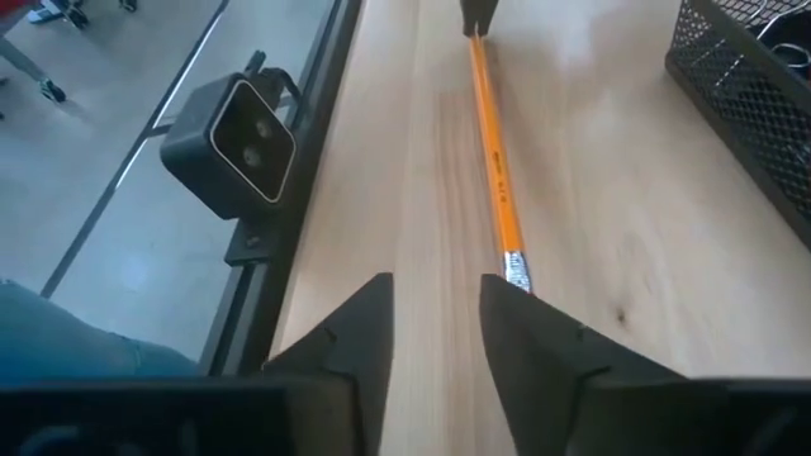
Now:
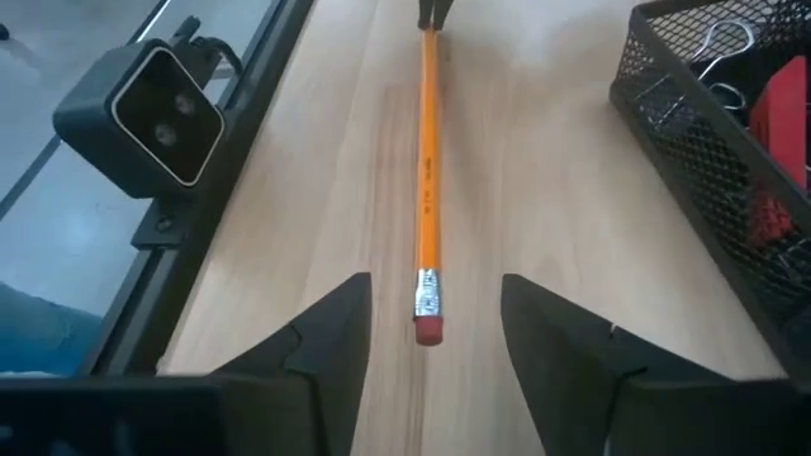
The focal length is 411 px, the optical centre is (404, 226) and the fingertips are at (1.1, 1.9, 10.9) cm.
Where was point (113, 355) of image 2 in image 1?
[224, 362]
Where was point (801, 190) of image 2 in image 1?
out of view
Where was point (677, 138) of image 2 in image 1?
[734, 95]
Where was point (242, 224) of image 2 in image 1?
[322, 236]
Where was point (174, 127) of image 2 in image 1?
[257, 150]
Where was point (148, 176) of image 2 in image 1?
[239, 197]
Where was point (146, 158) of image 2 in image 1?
[239, 180]
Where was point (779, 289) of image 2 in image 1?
out of view
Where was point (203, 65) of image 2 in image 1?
[271, 94]
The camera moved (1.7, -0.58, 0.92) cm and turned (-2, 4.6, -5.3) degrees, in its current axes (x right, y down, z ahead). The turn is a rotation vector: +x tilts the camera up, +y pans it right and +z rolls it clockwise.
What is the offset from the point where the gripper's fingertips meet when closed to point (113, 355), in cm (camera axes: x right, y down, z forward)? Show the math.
Same point in image 1: (224, 362)
Lens distortion: small
Corrected for the turn = (224, 362) rotated by (2, -4.6, 5.3) degrees = (174, 332)
Parallax in x = 174 - 113 = 61 px
Pixels from centre = 174 - 404 = -230 px
Depth = (focal length * move right - pixels from centre * move ahead) / parallax = (411 * 1.7 - (-230) * 0.92) / 61 = (698.7 - (-211.6)) / 61 = 910.3 / 61 = 14.9 cm
Right of the camera ≈ -10.7 cm
Down from the camera ≈ 4.7 cm
From the fingertips = (right, down, depth) - fingertips = (-10.7, 4.7, 14.9) - (1.1, 1.9, 10.9) = (-11.8, 2.8, 4.0) cm
Between the fingers? no
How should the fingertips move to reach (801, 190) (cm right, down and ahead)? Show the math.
Same point in image 1: out of view, so can't triangulate
Depth by eye ≈ 9.4 cm
Right of the camera = (x - centre x) * depth / focal length = (801 - 404) * 9.4 / 411 = 9.1 cm
Down from the camera = (y - centre y) * depth / focal length = (190 - 226) * 9.4 / 411 = -0.8 cm
From the fingertips = (right, down, depth) - fingertips = (9.1, -0.8, 9.4) - (1.1, 1.9, 10.9) = (8.0, -2.7, -1.5) cm
Between the fingers? no
